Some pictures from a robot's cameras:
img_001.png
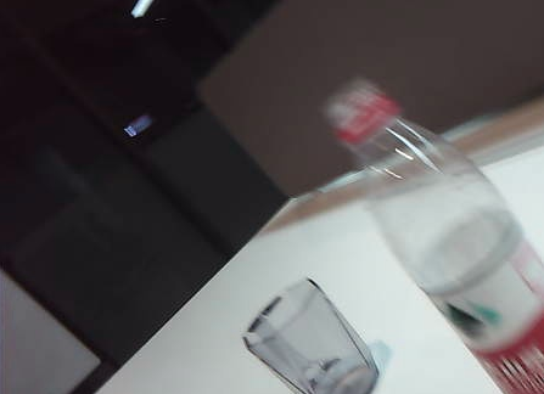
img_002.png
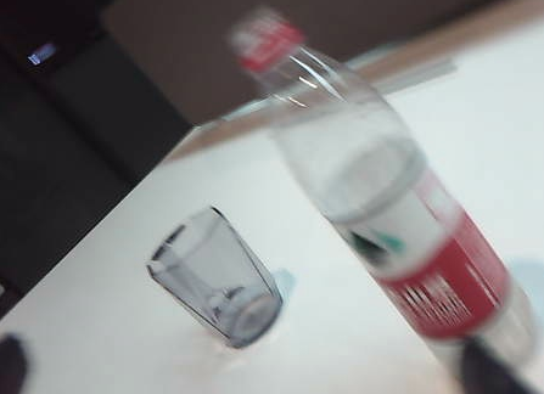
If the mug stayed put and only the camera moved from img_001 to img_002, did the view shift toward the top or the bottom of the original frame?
The bottom

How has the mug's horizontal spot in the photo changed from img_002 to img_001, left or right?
Right

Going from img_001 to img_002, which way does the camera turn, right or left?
Right

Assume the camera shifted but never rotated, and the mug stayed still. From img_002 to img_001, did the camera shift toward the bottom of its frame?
No

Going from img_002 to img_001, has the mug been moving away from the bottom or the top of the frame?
The top

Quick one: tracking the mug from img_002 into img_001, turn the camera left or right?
Right

